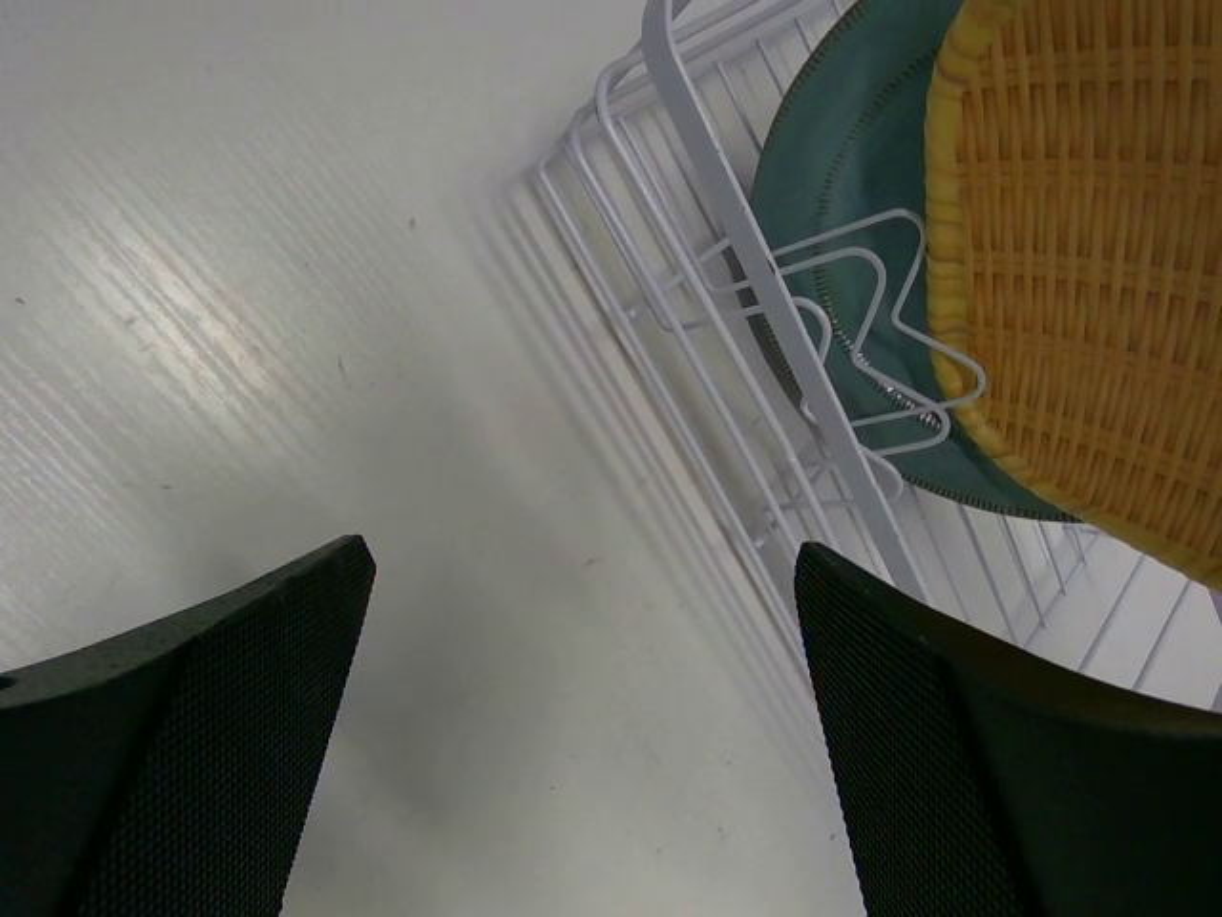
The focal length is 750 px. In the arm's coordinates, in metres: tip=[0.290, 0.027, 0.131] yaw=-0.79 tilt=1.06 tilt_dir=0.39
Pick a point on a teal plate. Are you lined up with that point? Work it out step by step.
Teal plate: pixel (841, 172)
Where the gripper would land if lowered straight down: (393, 533)
Offset right in the picture ≈ 0.141 m
Offset up in the picture ≈ 0.134 m
Picture right, in the arm's axes = (cos(yaw), sin(yaw)) = (cos(-0.79), sin(-0.79)) = (0.704, -0.710)
Picture up, in the arm's axes = (-sin(yaw), cos(yaw)) = (0.710, 0.704)
Move = offset right · picture right + offset up · picture up = 0.141 · (0.704, -0.710) + 0.134 · (0.710, 0.704) = (0.194, -0.006) m
Goal = tip + move = (0.290, 0.027) + (0.194, -0.006) = (0.484, 0.021) m
Distance to move = √(0.194² + (-0.006)²) = 0.194 m
Lined up (within 0.02 m)? 0.194 ≥ 0.02, so no
